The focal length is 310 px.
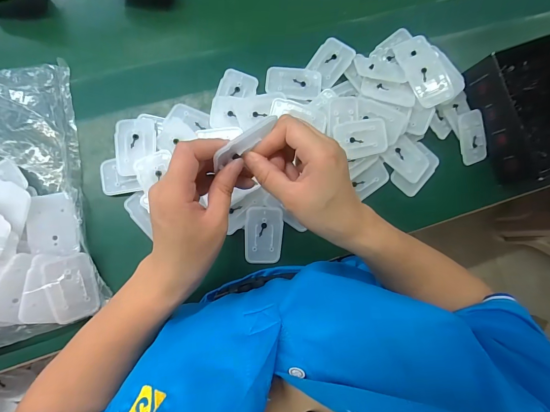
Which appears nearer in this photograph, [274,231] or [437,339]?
[437,339]

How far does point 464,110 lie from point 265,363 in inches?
16.35

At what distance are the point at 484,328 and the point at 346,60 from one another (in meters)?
0.333

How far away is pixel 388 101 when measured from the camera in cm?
38.7

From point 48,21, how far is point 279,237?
395 millimetres

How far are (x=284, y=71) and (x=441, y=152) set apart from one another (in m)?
0.236

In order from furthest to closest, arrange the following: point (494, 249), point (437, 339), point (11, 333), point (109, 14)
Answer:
1. point (494, 249)
2. point (109, 14)
3. point (11, 333)
4. point (437, 339)

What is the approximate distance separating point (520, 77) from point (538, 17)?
0.484 ft

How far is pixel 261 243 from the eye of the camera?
0.372 meters

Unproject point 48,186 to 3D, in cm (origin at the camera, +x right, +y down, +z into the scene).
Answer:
(-26.0, -2.2, 35.5)

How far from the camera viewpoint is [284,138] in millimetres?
245

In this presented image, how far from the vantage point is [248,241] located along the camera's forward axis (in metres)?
0.371

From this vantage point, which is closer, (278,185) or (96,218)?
(278,185)

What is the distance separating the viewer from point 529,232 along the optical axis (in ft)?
3.607

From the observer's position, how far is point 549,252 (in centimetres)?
110.3

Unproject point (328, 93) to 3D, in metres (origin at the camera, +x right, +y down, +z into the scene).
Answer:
(0.067, -0.140, 0.385)

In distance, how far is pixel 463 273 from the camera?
0.314 metres

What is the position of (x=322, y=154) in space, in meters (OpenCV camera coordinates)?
(0.036, -0.039, 0.231)

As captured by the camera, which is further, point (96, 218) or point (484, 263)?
point (484, 263)

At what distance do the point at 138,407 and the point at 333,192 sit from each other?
0.193 m

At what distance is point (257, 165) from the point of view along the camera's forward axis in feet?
0.829

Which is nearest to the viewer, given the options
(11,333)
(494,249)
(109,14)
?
(11,333)

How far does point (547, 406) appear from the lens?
6.88 inches
